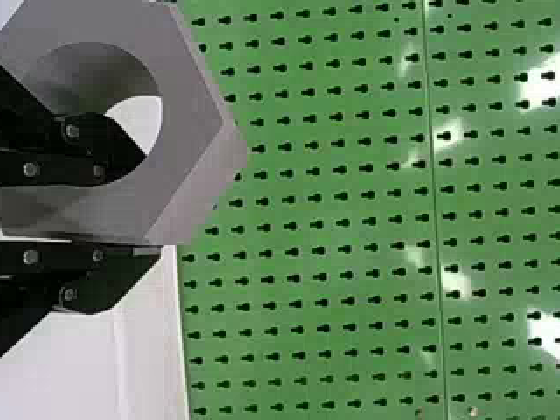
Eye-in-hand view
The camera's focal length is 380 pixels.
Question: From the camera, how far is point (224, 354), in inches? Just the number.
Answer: 28.3

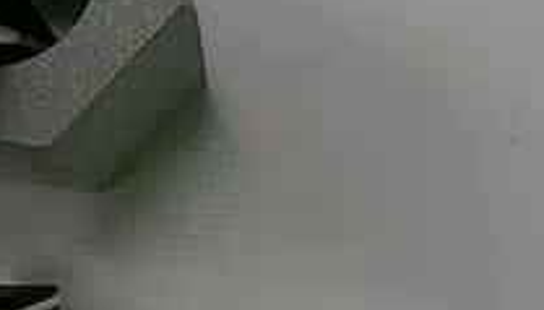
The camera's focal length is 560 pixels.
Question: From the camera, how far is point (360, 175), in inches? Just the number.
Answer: 7.9

